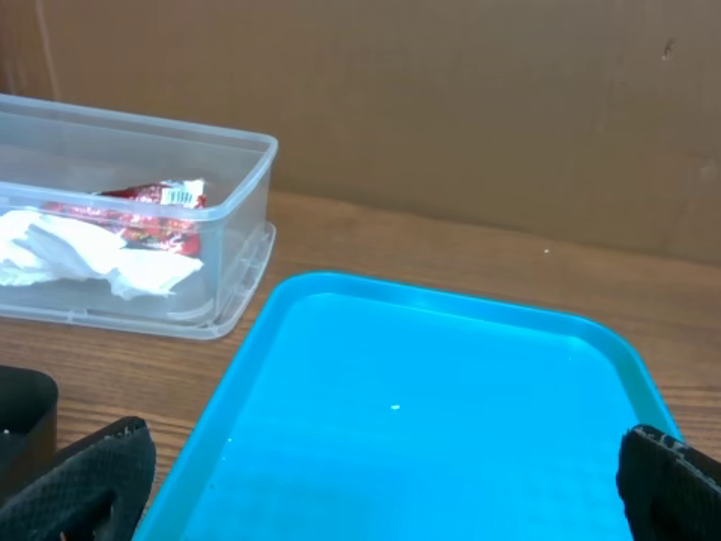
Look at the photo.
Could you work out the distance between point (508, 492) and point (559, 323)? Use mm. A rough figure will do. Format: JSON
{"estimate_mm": 181}
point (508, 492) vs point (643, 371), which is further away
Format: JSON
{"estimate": "point (643, 371)"}
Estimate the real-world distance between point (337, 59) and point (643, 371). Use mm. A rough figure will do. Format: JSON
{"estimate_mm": 428}
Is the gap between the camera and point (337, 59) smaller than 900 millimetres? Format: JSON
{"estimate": true}
